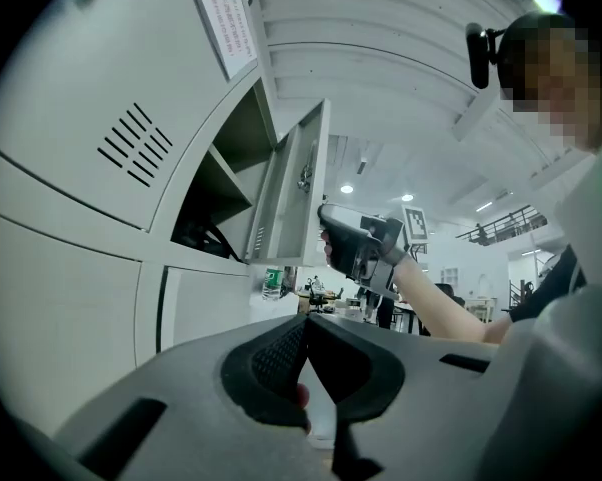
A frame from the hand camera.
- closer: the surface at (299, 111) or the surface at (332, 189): The surface at (299, 111)
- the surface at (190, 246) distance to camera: 274 millimetres
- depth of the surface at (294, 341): 86 millimetres
